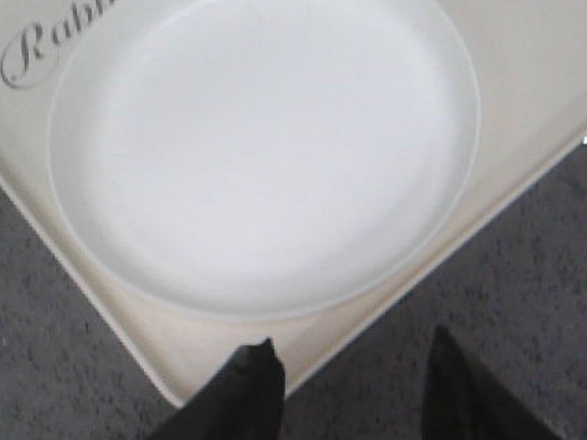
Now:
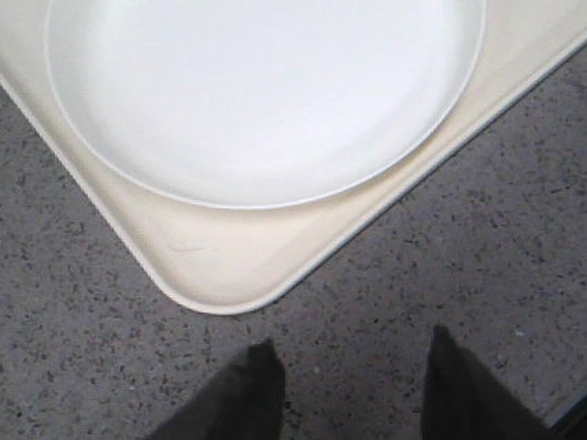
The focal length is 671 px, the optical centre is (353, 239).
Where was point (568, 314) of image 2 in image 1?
[566, 417]
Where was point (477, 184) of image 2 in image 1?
[475, 282]
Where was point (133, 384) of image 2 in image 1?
out of view
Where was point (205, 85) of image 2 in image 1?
[207, 180]
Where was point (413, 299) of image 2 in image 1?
[414, 401]
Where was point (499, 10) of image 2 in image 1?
[495, 103]
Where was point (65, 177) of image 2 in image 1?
[66, 278]
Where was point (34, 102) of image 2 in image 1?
[40, 198]
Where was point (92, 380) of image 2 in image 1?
out of view
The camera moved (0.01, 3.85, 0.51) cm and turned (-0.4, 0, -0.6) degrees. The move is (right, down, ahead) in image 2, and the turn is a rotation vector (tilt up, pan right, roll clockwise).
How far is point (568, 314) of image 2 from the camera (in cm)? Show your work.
In image 1: (566, 417)
Lens distortion: small
With the camera's turn undone = (566, 417) rotated by (0.4, 0, 0.6) degrees = (564, 414)
Shift in y = 414 - 314 = 100 px
Pixels from centre = 414 - 239 = 175 px
Depth = (focal length * move down - pixels from centre * move ahead) / shift = (671 * 3.85 - 175 * 0.51) / 100 = (2583.35 - 89.25) / 100 = 2494.1 / 100 = 24.9 cm
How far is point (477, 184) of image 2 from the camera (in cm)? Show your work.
In image 1: (475, 282)
Lens distortion: small
With the camera's turn undone = (475, 282) rotated by (0.4, 0, 0.6) degrees = (475, 279)
Shift in y = 279 - 184 = 95 px
Pixels from centre = 279 - 239 = 40 px
Depth = (focal length * move down - pixels from centre * move ahead) / shift = (671 * 3.85 - 40 * 0.51) / 95 = (2583.35 - 20.4) / 95 = 2562.95 / 95 = 27.0 cm
